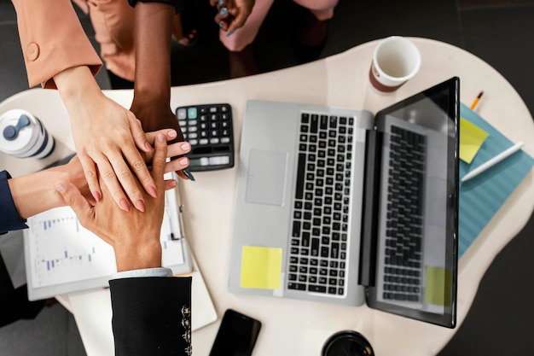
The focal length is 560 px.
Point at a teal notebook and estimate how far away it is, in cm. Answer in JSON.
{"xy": [487, 182], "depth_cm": 109.4}
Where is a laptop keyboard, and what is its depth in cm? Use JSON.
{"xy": [322, 205], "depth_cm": 107.8}
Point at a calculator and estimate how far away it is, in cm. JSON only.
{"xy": [208, 136], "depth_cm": 108.7}
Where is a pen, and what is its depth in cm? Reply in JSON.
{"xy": [492, 161], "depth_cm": 107.9}
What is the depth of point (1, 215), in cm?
95.6
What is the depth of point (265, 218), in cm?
106.9
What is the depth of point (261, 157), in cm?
108.8
